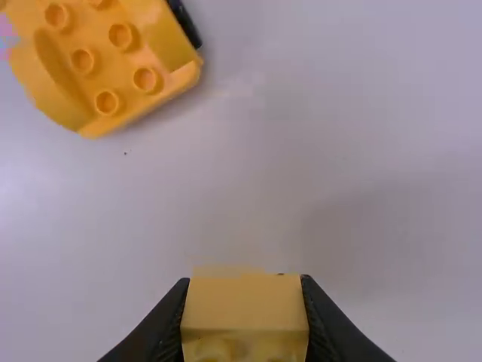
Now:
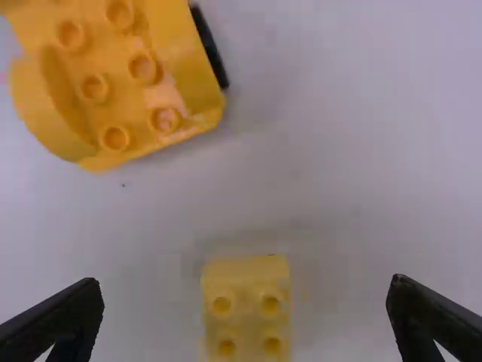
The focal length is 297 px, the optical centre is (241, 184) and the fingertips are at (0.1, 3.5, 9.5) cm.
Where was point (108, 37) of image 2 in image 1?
[88, 14]
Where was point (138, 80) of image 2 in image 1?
[119, 47]
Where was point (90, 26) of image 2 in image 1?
[72, 6]
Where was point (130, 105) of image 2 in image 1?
[116, 70]
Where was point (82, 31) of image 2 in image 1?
[66, 12]
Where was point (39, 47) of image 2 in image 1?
[33, 32]
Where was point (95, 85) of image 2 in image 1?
[83, 57]
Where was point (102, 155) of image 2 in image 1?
[97, 121]
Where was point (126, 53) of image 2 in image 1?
[106, 26]
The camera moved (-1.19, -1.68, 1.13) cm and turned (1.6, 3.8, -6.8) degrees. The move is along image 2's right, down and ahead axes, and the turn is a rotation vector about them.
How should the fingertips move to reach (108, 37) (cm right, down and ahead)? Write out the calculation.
Match in image 1: (88, 14)
Lens distortion: small
Without the rotation = (88, 14) rotated by (-1.6, -3.8, 6.8) degrees = (87, 1)
Parallax in y = 1 - 37 = -36 px
Pixels from centre = 1 - 184 = -183 px
Depth = (focal length * move down - pixels from centre * move ahead) / parallax = (297 * (-1.68) - (-183) * 1.13) / (-36) = (-498.96 - (-206.79)) / (-36) = -292.17 / (-36) = 8.1 cm
Right of the camera = (x - centre x) * depth / focal length = (108 - 241) * 8.1 / 297 = -3.6 cm
Down from the camera = (y - centre y) * depth / focal length = (37 - 184) * 8.1 / 297 = -4.0 cm
Offset = (right, down, depth) - fingertips = (-3.6, -4.0, 8.1) - (0.1, 3.5, 9.5) = (-3.7, -7.5, -1.4) cm
Is that point where the fingertips would close? no
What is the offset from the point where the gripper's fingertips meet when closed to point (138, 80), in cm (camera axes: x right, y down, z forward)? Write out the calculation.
Match in image 1: (119, 47)
Lens distortion: small
Without the rotation = (119, 47) rotated by (-1.6, -3.8, 6.8) degrees = (114, 38)
Parallax in y = 38 - 80 = -42 px
Pixels from centre = 38 - 184 = -146 px
Depth = (focal length * move down - pixels from centre * move ahead) / parallax = (297 * (-1.68) - (-146) * 1.13) / (-42) = (-498.96 - (-164.98)) / (-42) = -333.98 / (-42) = 8.0 cm
Right of the camera = (x - centre x) * depth / focal length = (138 - 241) * 8.0 / 297 = -2.8 cm
Down from the camera = (y - centre y) * depth / focal length = (80 - 184) * 8.0 / 297 = -2.8 cm
Offset = (right, down, depth) - fingertips = (-2.8, -2.8, 8.0) - (0.1, 3.5, 9.5) = (-2.9, -6.3, -1.5) cm
Is that point where the fingertips would close? no
